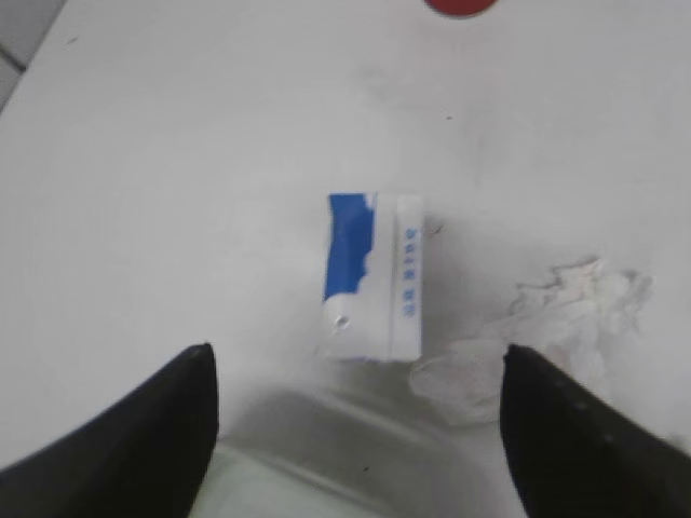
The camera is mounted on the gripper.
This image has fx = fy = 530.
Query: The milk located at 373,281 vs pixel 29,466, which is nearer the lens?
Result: Pixel 29,466.
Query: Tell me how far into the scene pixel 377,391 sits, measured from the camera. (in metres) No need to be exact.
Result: 0.29 metres.
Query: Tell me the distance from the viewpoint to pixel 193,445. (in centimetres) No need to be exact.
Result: 11 centimetres.
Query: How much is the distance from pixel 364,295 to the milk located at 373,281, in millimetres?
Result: 6 millimetres.
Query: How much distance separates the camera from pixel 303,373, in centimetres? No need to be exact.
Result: 30 centimetres.
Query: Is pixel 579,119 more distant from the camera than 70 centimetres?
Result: No.
